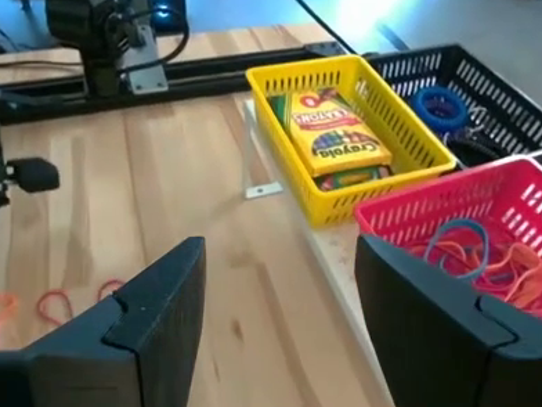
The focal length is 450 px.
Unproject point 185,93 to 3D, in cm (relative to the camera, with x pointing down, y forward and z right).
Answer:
(-16.3, 65.4, -12.6)

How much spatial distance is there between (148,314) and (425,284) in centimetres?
4.7

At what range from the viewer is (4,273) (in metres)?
0.449

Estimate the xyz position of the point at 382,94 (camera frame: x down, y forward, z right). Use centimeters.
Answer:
(-9.3, 38.4, 9.4)

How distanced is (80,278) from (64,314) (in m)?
0.041

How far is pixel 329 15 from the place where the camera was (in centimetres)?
265.9

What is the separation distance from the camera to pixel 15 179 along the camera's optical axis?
0.413 metres

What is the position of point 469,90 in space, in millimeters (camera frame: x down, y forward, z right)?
(-109, 436, 190)

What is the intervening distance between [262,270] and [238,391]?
0.411 ft

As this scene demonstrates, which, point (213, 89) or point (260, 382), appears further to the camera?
point (213, 89)

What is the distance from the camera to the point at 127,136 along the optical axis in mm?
599

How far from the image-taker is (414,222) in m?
0.325

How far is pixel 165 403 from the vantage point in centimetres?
7.1

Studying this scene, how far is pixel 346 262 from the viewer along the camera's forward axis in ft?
1.081

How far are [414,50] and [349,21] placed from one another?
2.403 metres

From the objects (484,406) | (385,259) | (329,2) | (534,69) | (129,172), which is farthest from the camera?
(329,2)

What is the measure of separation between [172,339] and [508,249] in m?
0.320

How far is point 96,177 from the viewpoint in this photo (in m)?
0.545

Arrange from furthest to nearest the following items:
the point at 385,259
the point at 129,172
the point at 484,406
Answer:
the point at 129,172 → the point at 385,259 → the point at 484,406

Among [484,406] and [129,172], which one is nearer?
[484,406]

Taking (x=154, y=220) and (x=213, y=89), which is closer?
(x=154, y=220)

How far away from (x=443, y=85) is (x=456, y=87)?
0.014 metres

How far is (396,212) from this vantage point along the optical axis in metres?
0.310
